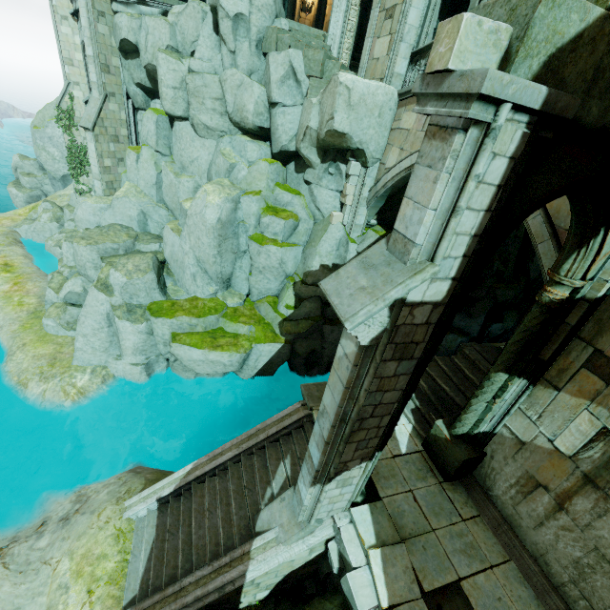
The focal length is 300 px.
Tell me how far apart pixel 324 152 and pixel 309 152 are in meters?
0.65

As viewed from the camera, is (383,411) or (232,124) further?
(232,124)

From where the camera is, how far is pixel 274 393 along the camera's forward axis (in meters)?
15.8

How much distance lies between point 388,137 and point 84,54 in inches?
783

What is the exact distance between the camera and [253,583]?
6520mm

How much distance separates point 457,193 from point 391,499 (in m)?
6.50

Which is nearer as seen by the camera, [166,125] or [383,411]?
[383,411]

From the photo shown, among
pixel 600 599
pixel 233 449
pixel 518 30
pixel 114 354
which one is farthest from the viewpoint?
pixel 114 354

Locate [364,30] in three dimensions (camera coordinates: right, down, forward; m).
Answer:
(2.90, -13.34, 14.85)

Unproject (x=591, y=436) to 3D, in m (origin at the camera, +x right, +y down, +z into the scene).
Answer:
(4.74, 2.17, 5.05)

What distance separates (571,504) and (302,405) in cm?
572

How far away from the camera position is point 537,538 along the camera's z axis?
588 cm

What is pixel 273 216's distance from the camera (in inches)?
557

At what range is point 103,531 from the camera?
27.1 ft

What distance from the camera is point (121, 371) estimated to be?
14078 millimetres

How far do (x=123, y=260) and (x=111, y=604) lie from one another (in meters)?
11.7

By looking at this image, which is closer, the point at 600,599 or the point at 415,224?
the point at 415,224

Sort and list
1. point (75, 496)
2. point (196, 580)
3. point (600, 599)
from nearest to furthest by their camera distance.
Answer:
point (600, 599) → point (196, 580) → point (75, 496)

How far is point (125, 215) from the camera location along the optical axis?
17094 millimetres

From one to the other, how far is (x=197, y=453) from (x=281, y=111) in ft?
48.3

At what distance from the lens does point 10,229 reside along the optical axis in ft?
77.3

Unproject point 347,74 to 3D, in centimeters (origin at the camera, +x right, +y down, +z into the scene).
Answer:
(140, -761, 1008)

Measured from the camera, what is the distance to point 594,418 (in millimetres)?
5012
